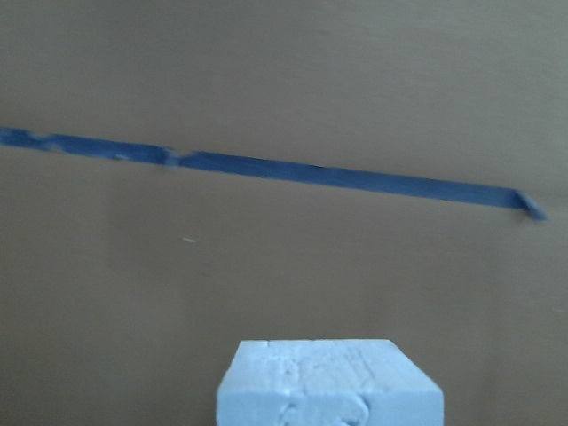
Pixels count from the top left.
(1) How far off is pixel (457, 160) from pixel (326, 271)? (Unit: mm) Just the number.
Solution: 87
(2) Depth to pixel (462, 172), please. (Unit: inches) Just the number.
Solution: 8.1
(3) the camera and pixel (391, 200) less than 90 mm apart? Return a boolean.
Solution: False
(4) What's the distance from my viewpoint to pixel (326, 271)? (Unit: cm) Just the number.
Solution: 21.0
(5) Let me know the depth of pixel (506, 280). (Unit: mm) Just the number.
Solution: 202
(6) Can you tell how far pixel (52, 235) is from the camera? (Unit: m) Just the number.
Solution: 0.220
